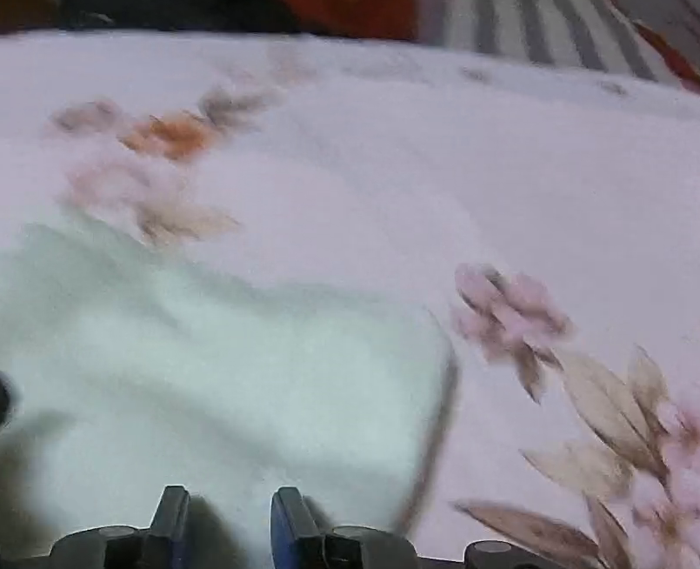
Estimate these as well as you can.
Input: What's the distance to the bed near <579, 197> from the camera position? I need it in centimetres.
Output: 32.3 centimeters
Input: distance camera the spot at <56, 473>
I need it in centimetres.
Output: 16.1 centimeters
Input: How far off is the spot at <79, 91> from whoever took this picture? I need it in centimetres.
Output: 39.9 centimeters
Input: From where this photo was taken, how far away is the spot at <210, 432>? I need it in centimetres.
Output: 17.1 centimeters
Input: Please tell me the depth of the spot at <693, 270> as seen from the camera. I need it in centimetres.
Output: 28.7 centimeters
